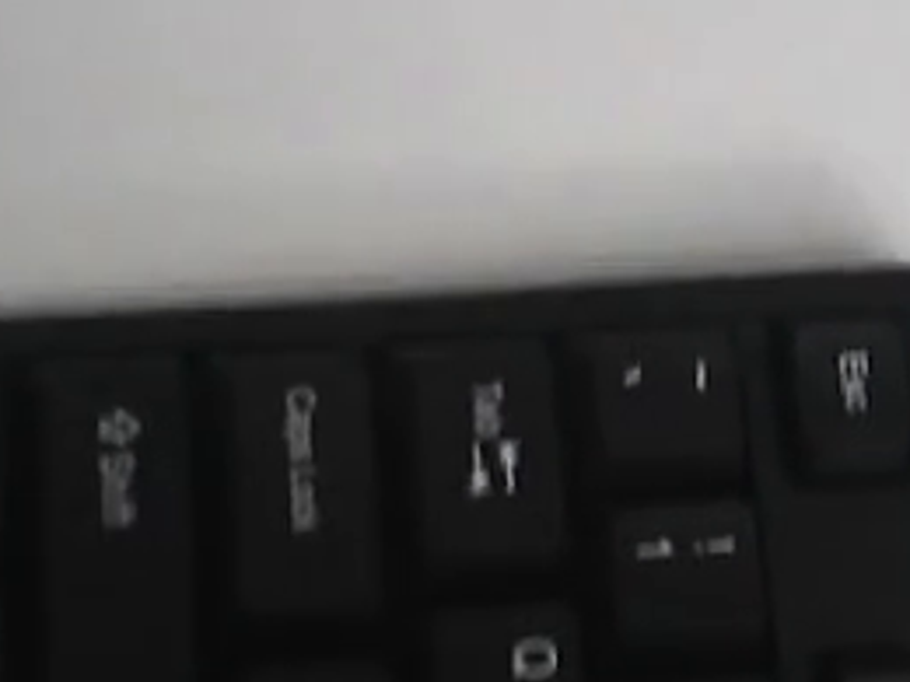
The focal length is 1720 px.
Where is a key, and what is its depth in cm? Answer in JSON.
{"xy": [110, 414], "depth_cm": 17.5}
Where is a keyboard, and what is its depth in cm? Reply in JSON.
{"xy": [680, 564], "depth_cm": 17.2}
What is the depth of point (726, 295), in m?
0.18
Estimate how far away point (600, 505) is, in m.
0.17
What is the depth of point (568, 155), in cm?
20.6
